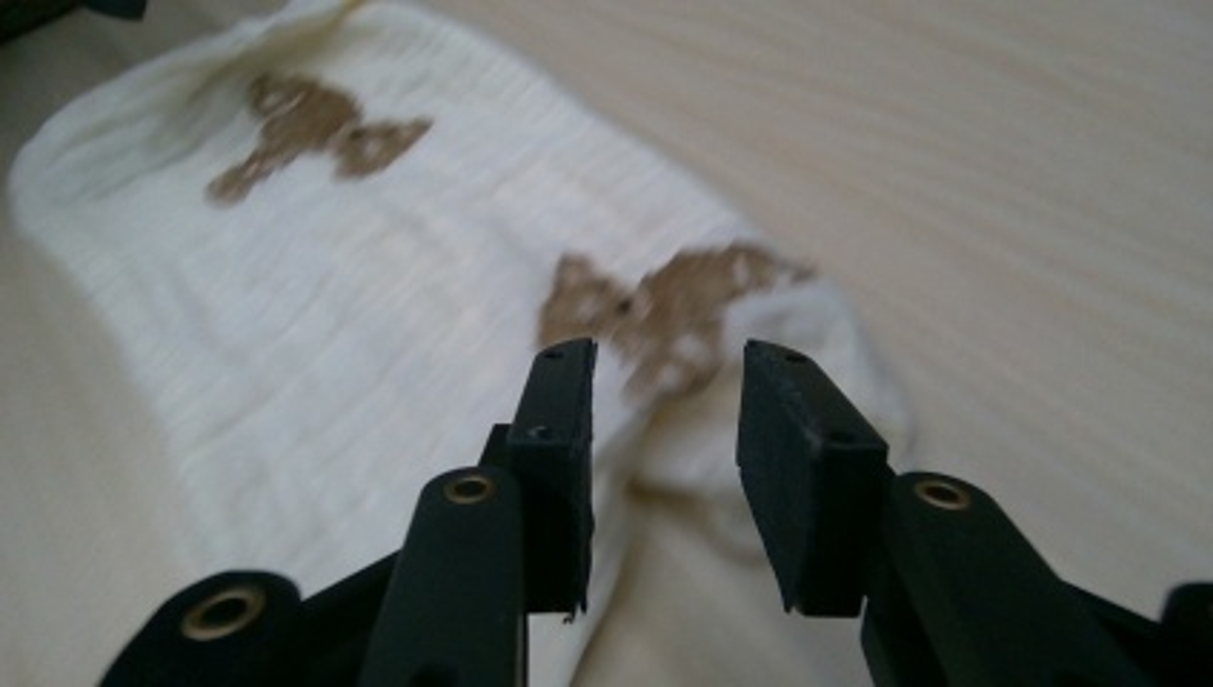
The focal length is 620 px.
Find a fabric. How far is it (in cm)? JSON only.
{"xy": [339, 213], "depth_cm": 22.1}
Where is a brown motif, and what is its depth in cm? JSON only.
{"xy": [659, 322], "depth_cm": 17.7}
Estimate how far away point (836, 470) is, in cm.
6.9
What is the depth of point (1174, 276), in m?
0.18
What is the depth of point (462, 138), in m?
0.23
